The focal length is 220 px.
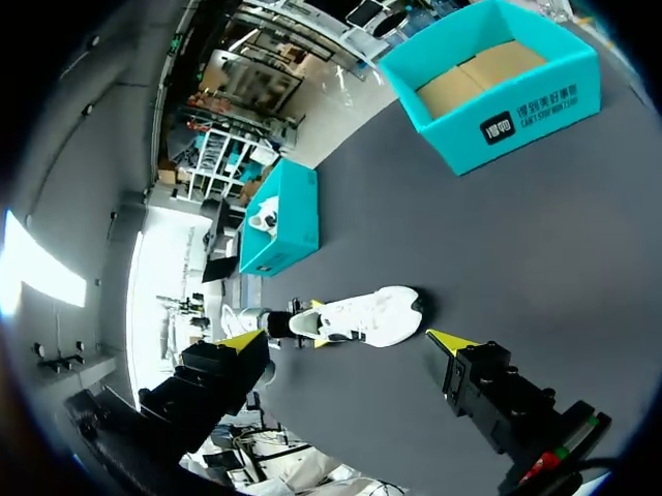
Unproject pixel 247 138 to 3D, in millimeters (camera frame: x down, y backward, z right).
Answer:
(-1809, -2802, -1561)

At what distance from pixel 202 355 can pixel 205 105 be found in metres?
3.534

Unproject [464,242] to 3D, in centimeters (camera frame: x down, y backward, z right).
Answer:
(-2.0, -32.3, 19.5)

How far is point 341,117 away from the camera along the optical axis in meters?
2.221

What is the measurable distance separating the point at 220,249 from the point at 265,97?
3857 mm

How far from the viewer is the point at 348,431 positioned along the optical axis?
0.424 meters

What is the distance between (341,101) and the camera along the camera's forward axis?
7.546 ft

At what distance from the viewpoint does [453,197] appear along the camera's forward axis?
34.8cm

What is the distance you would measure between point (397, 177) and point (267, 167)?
3.663 meters

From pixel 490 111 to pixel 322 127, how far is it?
9.272ft

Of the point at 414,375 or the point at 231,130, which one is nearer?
the point at 414,375

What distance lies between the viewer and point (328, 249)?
60.0 centimetres

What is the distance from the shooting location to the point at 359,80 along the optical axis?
210.2 centimetres

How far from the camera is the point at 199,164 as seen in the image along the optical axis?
9.755ft

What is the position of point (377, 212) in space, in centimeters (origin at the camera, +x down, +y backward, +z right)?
(-9.6, -48.5, 6.7)

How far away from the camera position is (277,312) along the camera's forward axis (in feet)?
1.658

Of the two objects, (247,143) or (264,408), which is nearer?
(264,408)

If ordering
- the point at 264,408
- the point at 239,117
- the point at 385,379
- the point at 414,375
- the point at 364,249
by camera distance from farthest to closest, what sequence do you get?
the point at 239,117 → the point at 264,408 → the point at 364,249 → the point at 385,379 → the point at 414,375

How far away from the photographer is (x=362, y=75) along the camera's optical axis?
6.569 ft

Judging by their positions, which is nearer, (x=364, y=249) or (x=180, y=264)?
(x=364, y=249)

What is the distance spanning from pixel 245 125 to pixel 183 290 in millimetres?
3092

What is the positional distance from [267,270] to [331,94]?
300.6cm

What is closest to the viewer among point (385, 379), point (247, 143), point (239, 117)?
point (385, 379)
